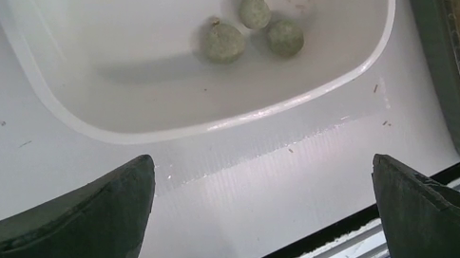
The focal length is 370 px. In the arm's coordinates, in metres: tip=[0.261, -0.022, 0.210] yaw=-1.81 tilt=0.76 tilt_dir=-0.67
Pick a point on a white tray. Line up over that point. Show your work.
White tray: at (105, 4)
Where the gripper would land: (190, 105)
Error right in the picture ≈ -0.058 m
Error up in the picture ≈ 0.081 m
Picture right, in the arm's axes = (cos(yaw), sin(yaw)) = (cos(-1.81), sin(-1.81)) = (-0.237, -0.972)
Picture up, in the arm's axes = (-sin(yaw), cos(yaw)) = (0.972, -0.237)
Move = error right × picture right + error up × picture up = -0.058 × (-0.237, -0.972) + 0.081 × (0.972, -0.237) = (0.092, 0.037) m
Target = tip + move = (0.261, -0.022) + (0.092, 0.037) = (0.353, 0.015) m
Distance to move = √(0.092² + 0.037²) = 0.099 m
Lined up before the move (within 0.02 m)? 0.099 ≥ 0.02, so no
